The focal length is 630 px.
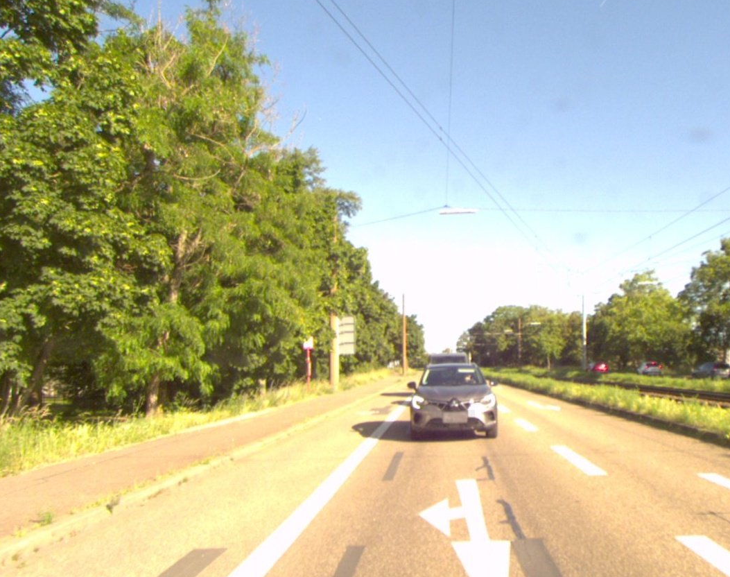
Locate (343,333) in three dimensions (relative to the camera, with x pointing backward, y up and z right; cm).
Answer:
(-4302, -325, -112)

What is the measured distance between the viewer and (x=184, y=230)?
55.8 feet

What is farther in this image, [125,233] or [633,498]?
[125,233]

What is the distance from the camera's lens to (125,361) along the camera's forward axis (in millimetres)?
17290

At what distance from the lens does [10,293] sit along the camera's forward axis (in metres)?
12.4

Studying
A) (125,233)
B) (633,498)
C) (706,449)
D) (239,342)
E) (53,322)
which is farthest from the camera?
(239,342)

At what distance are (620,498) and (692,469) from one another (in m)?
2.51

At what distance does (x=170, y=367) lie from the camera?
57.6ft

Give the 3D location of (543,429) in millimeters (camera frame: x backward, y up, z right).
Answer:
(-14684, -3446, 4416)

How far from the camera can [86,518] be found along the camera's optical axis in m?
6.98

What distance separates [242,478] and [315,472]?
110 cm

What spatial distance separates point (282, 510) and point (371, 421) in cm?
1145

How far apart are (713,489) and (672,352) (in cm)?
7286

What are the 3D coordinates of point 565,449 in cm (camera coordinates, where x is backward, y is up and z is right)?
(-1130, -304, 386)

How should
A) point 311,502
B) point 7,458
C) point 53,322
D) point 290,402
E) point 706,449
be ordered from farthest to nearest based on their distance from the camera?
point 290,402
point 53,322
point 706,449
point 7,458
point 311,502

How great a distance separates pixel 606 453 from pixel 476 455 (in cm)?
235

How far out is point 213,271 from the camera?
77.1ft

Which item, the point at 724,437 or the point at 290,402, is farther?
the point at 290,402

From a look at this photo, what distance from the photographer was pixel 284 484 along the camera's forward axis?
9054 millimetres

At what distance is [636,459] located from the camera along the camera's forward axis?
990 cm

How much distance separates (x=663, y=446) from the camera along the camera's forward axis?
10987 millimetres

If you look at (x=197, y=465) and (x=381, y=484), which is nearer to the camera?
(x=381, y=484)

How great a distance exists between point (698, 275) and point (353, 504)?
52651 mm
